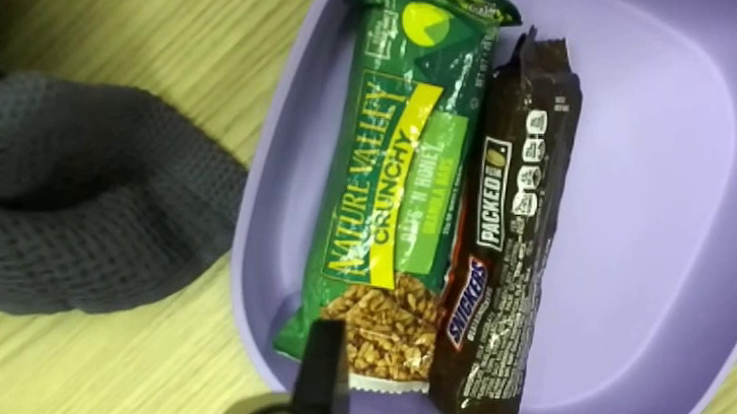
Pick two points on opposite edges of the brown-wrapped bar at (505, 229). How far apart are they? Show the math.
True size ≈ 3.1 cm
Opposite edges: (459, 220), (551, 238)
Apparent size = √((551 - 459)² + (238 - 220)²) = 94 px
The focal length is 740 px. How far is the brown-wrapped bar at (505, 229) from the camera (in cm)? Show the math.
Distance from the camera = focal length × true size / apparent size = 740 × 3.1 / 94 = 24.4 cm
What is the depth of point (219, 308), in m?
0.273
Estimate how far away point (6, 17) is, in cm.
23.2
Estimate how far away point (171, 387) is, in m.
0.280
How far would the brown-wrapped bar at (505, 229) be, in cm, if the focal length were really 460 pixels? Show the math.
Distance from the camera = focal length × true size / apparent size = 460 × 3.1 / 94 = 15.2 cm
